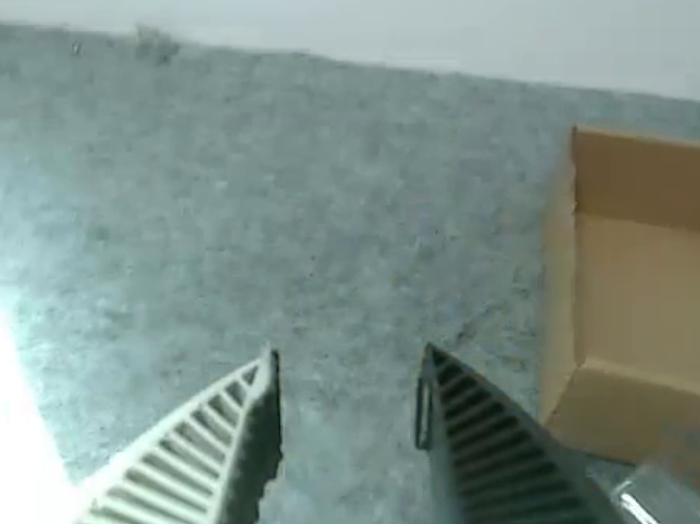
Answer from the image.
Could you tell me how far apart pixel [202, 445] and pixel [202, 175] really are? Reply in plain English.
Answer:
Pixel [202, 175] lies at a distance from pixel [202, 445] of about 35.5 cm.
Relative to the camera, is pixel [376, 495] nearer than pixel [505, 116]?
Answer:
yes
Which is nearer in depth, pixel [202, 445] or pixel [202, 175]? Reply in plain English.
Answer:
Between pixel [202, 445] and pixel [202, 175], the one closer to the camera is pixel [202, 445].
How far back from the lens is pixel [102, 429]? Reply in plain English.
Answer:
Pixel [102, 429] lies at roughly 31.2 cm from the camera.
